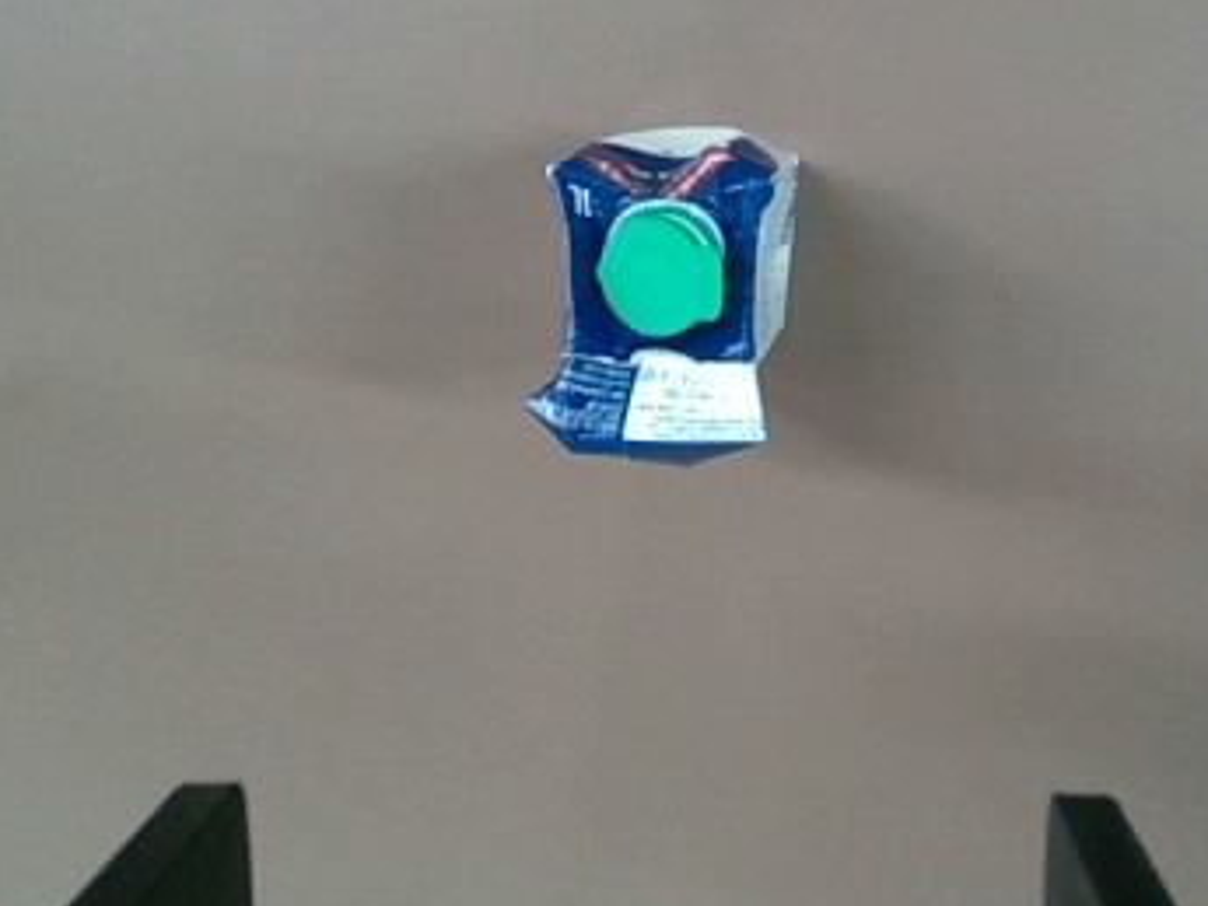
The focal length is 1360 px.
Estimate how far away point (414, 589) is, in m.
0.57
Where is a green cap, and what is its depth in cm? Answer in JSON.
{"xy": [660, 267], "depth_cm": 33.6}
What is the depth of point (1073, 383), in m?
0.54
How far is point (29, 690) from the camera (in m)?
0.59
